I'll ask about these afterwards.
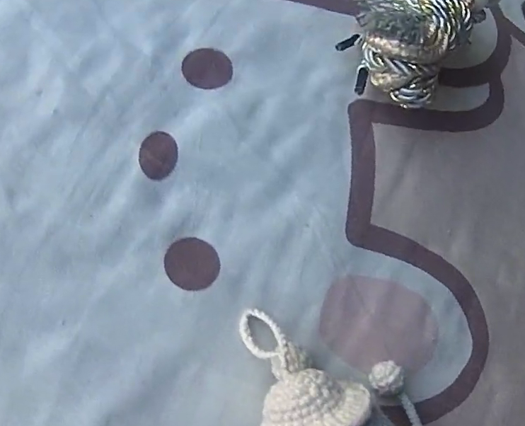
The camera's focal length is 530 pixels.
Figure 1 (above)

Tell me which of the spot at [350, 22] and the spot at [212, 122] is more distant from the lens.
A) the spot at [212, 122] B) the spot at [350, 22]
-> B
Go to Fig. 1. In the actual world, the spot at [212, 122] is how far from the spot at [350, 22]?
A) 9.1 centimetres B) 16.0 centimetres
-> A
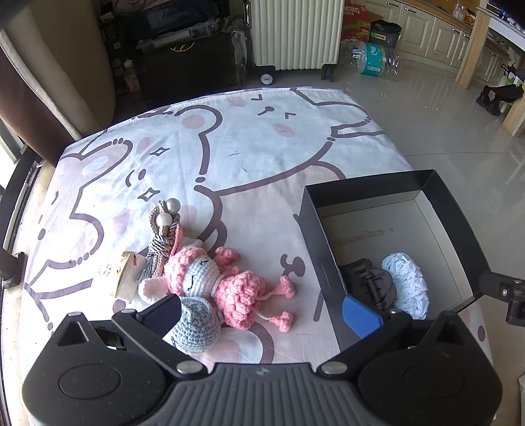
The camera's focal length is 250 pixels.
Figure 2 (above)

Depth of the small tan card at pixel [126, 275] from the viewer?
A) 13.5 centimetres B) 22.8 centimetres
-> B
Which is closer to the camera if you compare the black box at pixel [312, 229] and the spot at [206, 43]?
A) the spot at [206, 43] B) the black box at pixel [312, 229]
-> B
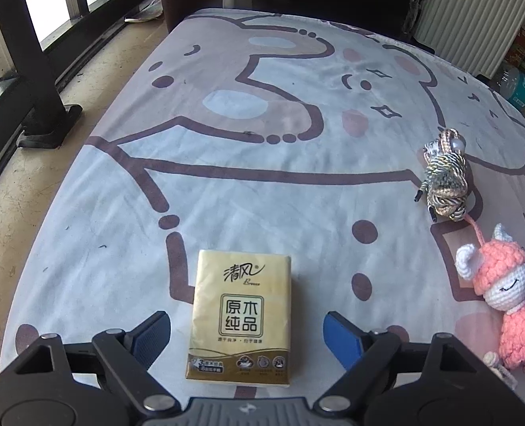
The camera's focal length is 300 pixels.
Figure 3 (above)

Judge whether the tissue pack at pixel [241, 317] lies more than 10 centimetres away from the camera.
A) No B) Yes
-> B
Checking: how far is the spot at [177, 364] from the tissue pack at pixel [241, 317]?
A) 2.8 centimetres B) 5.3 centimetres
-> B
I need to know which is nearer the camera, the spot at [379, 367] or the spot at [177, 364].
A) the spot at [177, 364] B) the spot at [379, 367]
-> B
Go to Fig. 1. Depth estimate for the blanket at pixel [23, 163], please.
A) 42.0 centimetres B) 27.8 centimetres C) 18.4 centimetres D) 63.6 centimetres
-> C
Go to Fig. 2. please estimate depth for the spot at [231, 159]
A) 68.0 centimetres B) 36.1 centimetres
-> B
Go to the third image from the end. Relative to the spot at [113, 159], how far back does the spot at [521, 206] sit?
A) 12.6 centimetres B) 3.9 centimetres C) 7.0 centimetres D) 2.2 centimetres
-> C
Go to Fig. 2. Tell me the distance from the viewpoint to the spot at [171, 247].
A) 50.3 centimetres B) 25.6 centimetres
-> B
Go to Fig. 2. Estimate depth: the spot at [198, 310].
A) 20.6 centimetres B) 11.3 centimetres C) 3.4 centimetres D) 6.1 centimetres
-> A
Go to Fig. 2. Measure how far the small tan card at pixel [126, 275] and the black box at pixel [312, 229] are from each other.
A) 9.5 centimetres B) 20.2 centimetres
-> B
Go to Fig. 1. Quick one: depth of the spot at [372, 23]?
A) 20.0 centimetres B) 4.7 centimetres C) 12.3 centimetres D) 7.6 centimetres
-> A
